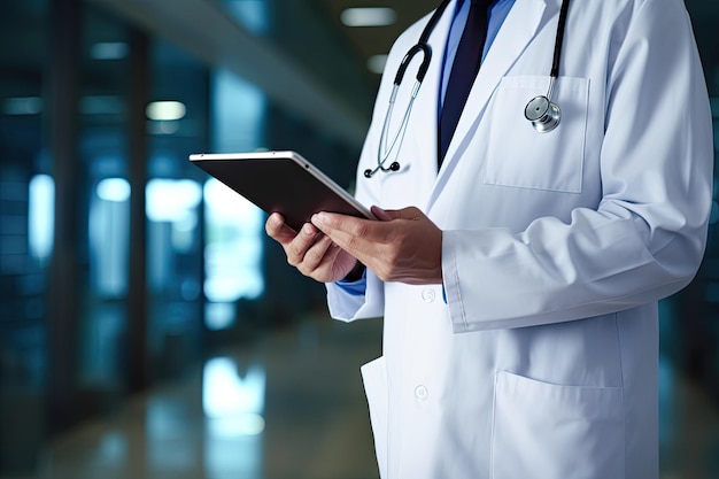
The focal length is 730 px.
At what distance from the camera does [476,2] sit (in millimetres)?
1349

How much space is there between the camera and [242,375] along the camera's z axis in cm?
585

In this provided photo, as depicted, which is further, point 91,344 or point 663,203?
point 91,344

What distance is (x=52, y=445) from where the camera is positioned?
405 cm

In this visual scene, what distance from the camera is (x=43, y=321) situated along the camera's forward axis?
4.18m

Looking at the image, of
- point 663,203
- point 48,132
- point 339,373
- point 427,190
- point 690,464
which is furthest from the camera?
point 339,373

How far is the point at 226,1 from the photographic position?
5.40 meters

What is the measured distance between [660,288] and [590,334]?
12cm

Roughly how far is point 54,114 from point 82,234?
2.53ft

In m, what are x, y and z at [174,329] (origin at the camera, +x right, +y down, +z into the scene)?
(-1.52, 0.74, 6.04)

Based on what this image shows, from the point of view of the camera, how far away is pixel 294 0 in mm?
6121

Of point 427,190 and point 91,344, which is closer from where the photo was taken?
point 427,190

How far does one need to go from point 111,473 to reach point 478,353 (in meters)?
2.81

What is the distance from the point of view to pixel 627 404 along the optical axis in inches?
42.8

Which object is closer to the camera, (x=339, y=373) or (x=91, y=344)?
(x=91, y=344)

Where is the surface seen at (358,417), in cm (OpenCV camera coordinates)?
(0, 106, 436)

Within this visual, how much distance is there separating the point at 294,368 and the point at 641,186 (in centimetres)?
531

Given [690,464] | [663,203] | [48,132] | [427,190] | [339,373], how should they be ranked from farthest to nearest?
[339,373], [48,132], [690,464], [427,190], [663,203]

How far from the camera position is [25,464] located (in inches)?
137

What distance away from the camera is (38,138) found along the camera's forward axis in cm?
407

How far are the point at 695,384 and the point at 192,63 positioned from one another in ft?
15.6

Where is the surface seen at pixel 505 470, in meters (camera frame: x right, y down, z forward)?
(0.22, 0.35, 1.11)

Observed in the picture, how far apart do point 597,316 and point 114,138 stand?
4.58 m
